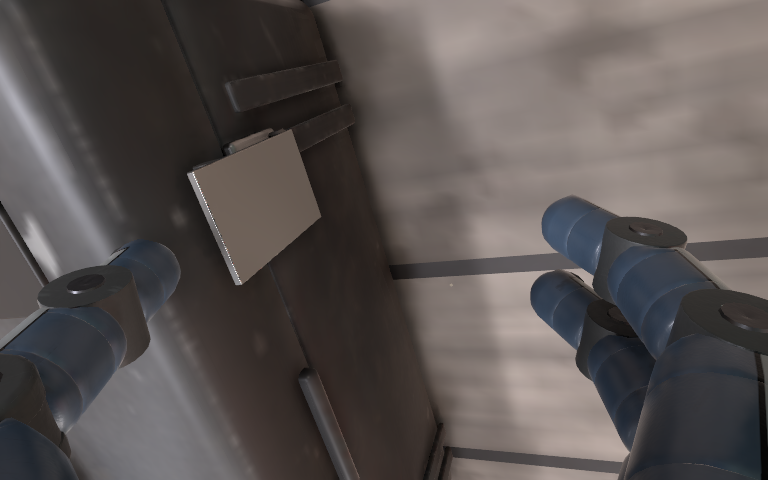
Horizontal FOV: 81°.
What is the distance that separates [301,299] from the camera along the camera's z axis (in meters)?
0.205

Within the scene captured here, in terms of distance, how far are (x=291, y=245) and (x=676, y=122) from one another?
198mm

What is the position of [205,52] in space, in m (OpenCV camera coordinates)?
(-0.066, -0.069, 0.168)

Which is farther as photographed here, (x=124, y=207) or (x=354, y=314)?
(x=354, y=314)

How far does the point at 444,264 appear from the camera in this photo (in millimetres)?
303

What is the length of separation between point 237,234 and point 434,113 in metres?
0.153

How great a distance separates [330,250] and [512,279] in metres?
0.125

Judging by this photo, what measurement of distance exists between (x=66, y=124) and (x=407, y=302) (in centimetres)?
24.0

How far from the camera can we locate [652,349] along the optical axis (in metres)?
0.081

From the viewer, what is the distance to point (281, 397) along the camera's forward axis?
185mm

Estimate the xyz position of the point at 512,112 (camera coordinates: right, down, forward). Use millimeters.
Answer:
(71, -70, 249)

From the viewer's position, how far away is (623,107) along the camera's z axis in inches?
9.08

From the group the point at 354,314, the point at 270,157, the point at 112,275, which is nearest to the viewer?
the point at 112,275

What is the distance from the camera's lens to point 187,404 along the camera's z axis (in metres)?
0.153

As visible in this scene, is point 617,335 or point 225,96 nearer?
point 617,335

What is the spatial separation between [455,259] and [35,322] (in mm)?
241

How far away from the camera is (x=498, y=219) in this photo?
0.277 meters

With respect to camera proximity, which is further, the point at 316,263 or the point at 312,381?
the point at 316,263

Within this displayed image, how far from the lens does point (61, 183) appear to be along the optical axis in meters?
0.126

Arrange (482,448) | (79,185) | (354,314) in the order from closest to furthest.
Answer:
(79,185) → (354,314) → (482,448)

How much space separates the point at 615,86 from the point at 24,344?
0.252 metres

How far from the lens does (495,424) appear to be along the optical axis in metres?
0.348

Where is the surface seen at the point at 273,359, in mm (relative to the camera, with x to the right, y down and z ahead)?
(-45, 48, 183)
